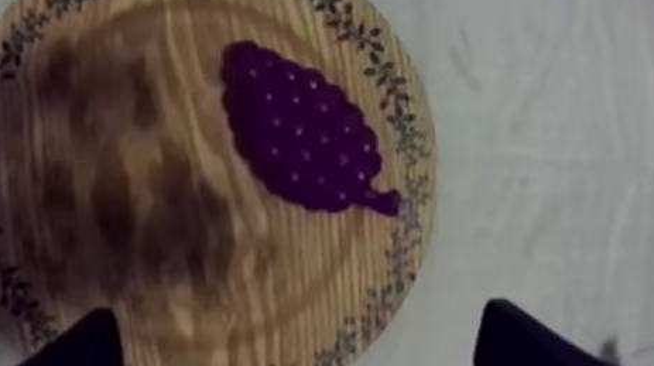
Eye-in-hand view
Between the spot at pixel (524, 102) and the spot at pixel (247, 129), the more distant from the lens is the spot at pixel (524, 102).
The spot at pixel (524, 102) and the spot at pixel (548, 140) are 4 cm apart.
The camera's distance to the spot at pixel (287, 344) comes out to 37 cm.
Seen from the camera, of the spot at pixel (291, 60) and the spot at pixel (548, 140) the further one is the spot at pixel (548, 140).
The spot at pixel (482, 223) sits 42 cm from the camera.
